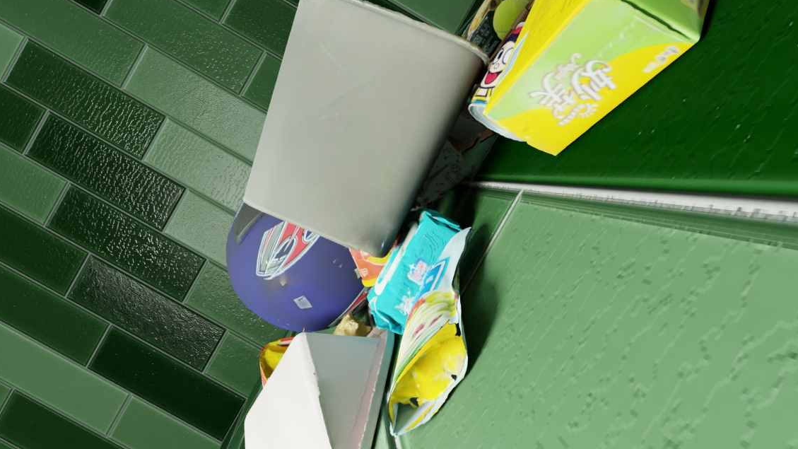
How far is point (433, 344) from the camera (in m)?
0.503
